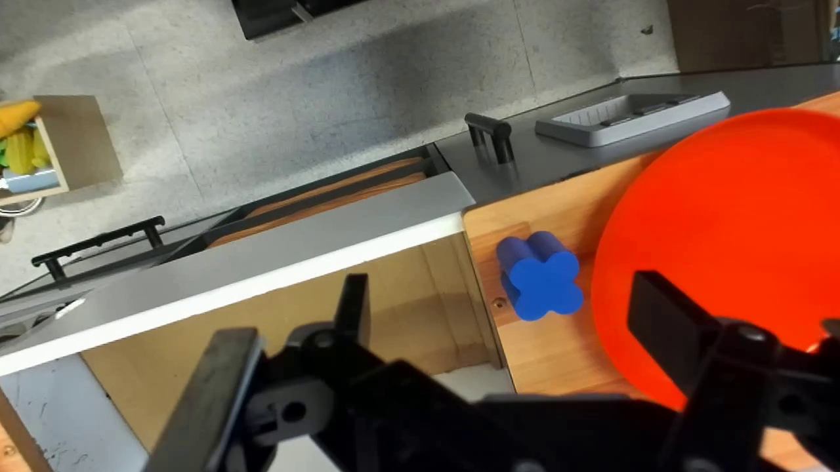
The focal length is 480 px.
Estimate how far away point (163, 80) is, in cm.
84.3
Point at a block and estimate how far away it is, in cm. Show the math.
Pixel: (545, 282)
Edge pixels: (532, 233), (548, 313)
Apparent size = sqrt((548 - 532)^2 + (313 - 233)^2) = 82 px
Real size ≈ 4.8 cm
Distance = focal length * real size / apparent size = 480 * 4.8 / 82 = 28.1 cm
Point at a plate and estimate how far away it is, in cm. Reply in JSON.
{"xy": [741, 217], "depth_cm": 29.7}
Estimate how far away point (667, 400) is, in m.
0.30
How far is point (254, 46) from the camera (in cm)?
83.0
